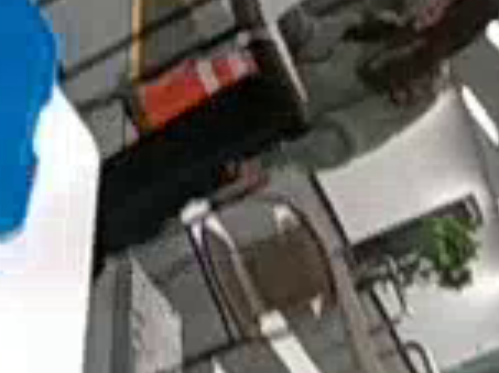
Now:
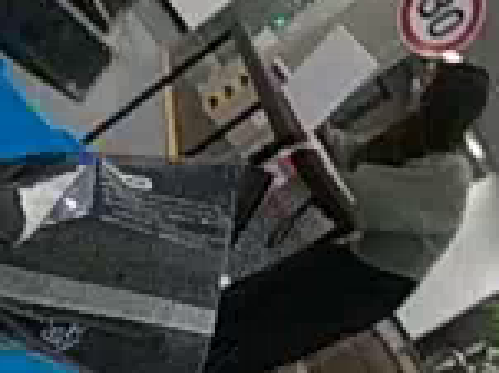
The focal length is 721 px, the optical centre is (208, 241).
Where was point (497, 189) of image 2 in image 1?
[454, 107]
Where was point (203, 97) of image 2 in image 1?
out of view
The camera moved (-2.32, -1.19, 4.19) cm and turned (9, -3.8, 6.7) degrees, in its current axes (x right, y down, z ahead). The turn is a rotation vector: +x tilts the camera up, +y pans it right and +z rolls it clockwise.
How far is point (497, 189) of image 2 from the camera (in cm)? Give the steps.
Match in image 1: (454, 107)
Lens distortion: small
Without the rotation = (454, 107) rotated by (-9, 3.8, -6.7) degrees = (492, 189)
Parallax in x = 492 - 497 = -5 px, too small to triangulate
Depth ≈ 664.3 cm
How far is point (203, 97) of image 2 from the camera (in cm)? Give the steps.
Match in image 1: out of view, so can't triangulate
Depth ≈ 470.8 cm
